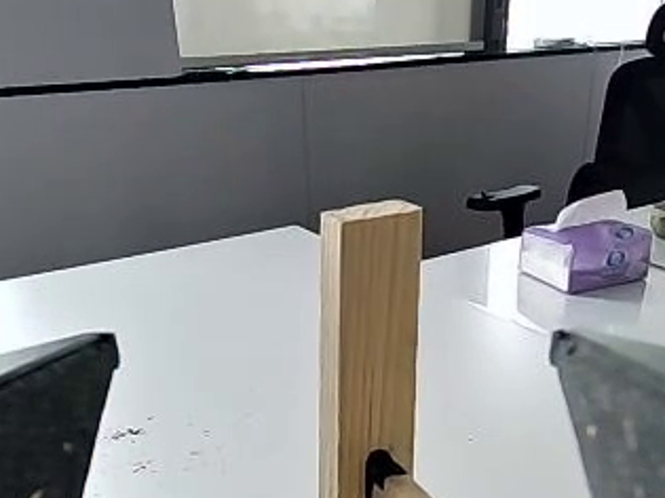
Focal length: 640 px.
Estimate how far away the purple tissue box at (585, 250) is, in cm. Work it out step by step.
Real span: about 7.7 cm
Opposite edges: (583, 224), (589, 289)
Span in the image = sqrt((589 - 583)^2 + (289 - 224)^2) = 65 px
Distance from the camera = focal length * real span / span in the image = 640 * 7.7 / 65 = 75.8 cm
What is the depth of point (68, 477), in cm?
8.8
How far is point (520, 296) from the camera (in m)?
0.73
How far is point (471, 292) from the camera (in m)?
0.75
